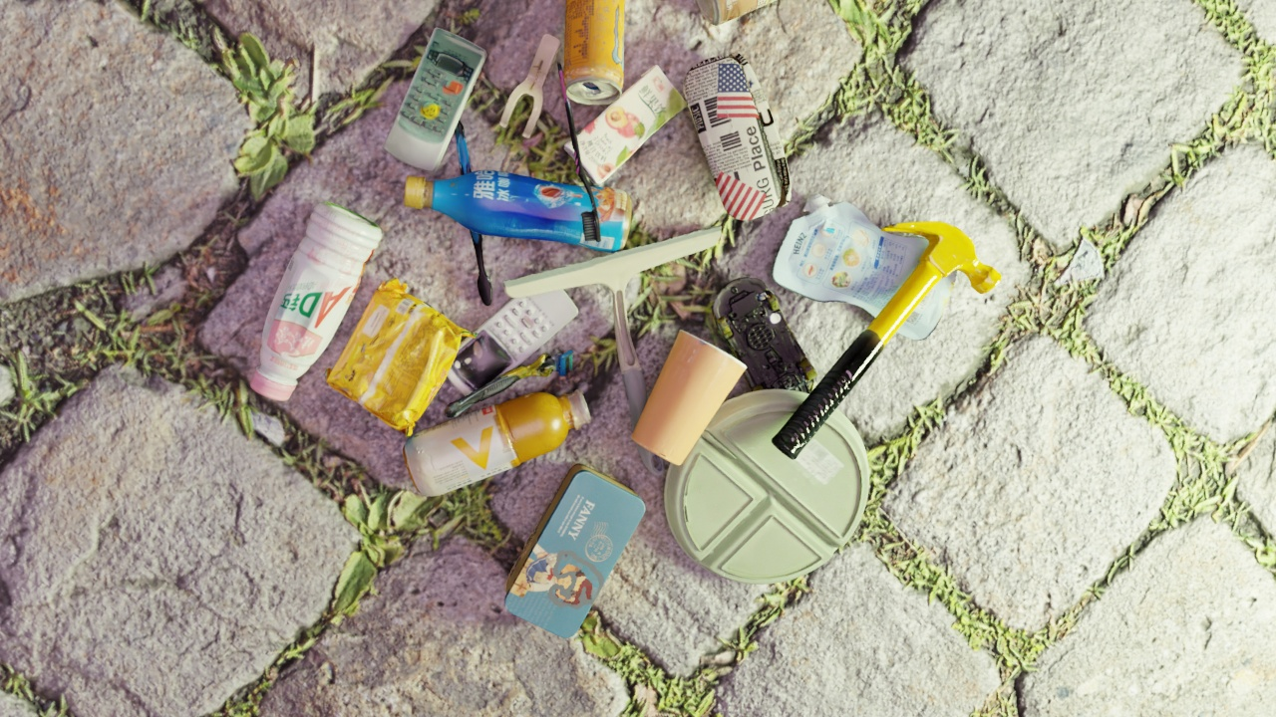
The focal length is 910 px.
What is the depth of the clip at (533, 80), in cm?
90.8
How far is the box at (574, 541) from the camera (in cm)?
96.2
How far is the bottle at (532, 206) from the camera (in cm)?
90.3
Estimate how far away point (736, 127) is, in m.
0.885
